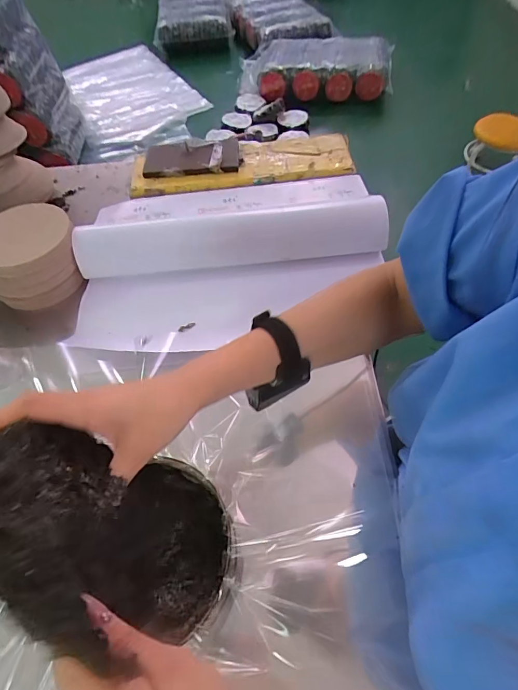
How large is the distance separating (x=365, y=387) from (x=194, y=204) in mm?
437

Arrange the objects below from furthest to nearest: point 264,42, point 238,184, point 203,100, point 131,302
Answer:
point 203,100, point 264,42, point 238,184, point 131,302

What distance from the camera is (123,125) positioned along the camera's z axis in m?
2.222

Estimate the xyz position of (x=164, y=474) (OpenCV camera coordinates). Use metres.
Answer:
(-0.103, 0.141, 0.437)

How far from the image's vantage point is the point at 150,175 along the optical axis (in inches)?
30.11

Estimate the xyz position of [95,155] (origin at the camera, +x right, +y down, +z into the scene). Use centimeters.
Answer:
(-87.1, -100.6, 214.7)

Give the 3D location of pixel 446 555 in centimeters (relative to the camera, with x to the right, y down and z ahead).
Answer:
(11.1, 12.5, 24.0)

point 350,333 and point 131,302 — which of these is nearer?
point 350,333

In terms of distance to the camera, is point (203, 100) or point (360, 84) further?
point (203, 100)

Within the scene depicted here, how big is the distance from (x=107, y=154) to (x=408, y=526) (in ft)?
7.733

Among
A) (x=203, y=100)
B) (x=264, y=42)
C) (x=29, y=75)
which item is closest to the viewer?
(x=29, y=75)

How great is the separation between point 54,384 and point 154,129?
1905mm

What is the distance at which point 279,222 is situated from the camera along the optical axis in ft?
2.090

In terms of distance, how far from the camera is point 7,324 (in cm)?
64.5

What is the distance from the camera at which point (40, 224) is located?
64.0 centimetres

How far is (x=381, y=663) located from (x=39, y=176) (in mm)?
982

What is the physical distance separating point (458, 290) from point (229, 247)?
0.395 metres

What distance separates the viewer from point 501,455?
22.1cm

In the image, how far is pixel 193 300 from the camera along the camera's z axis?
628 mm

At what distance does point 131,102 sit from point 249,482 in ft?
8.412

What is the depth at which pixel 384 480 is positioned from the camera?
507 mm

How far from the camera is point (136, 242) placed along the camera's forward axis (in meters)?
0.624

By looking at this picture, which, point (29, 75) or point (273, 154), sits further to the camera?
point (29, 75)
